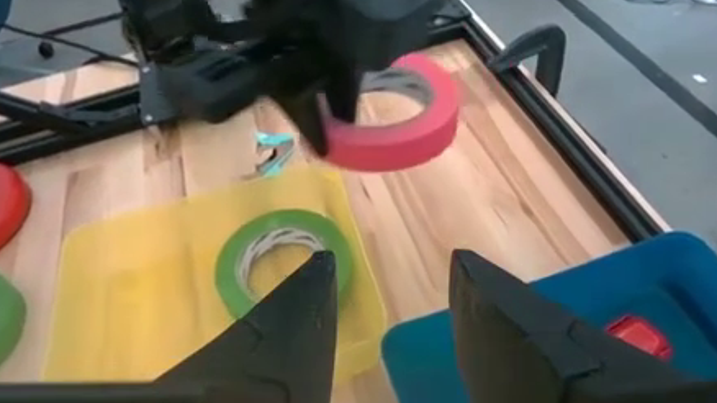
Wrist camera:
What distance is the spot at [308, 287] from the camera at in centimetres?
8.5 centimetres
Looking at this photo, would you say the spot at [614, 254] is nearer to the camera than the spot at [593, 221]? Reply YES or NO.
YES
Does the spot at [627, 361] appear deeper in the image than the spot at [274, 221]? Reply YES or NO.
NO
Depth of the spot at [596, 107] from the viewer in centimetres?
182.0 centimetres
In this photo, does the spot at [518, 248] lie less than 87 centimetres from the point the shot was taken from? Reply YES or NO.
YES
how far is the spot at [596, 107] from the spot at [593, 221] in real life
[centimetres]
149.0 centimetres
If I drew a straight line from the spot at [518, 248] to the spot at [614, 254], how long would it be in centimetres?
10.3 centimetres
